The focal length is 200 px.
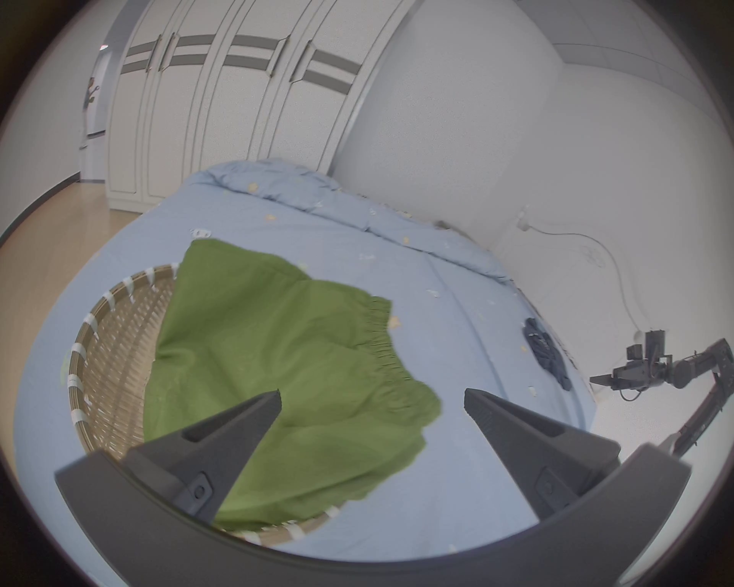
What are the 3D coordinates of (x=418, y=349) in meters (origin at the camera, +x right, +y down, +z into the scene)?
(0.097, 0.108, 0.370)

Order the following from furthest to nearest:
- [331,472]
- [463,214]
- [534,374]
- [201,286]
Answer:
[463,214] → [534,374] → [201,286] → [331,472]

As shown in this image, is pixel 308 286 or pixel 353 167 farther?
pixel 353 167

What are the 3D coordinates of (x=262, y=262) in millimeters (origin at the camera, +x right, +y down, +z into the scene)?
(-120, -36, 209)

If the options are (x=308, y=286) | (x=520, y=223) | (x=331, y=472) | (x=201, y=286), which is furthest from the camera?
(x=520, y=223)

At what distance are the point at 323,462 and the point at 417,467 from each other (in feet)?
0.57

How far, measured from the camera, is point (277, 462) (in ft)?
0.33

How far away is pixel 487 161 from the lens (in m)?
1.50

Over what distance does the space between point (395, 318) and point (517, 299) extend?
1.09 meters

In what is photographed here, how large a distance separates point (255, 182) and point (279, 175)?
11.5 centimetres

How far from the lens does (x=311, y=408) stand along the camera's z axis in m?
0.15

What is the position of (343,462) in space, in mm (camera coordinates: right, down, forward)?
(-18, 122, 116)

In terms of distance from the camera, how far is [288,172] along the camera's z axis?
69.9 centimetres

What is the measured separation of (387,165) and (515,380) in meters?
1.68

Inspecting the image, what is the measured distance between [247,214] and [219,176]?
9.79 inches

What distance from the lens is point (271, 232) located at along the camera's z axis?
45.6 centimetres

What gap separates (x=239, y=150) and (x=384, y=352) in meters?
1.25

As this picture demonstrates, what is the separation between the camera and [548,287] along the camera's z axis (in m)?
1.09

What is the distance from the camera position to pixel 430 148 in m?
1.40

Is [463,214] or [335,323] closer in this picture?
[335,323]

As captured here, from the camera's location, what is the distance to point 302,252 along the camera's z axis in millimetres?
446

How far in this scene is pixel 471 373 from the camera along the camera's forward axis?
38.3 cm

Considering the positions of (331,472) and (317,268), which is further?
(317,268)
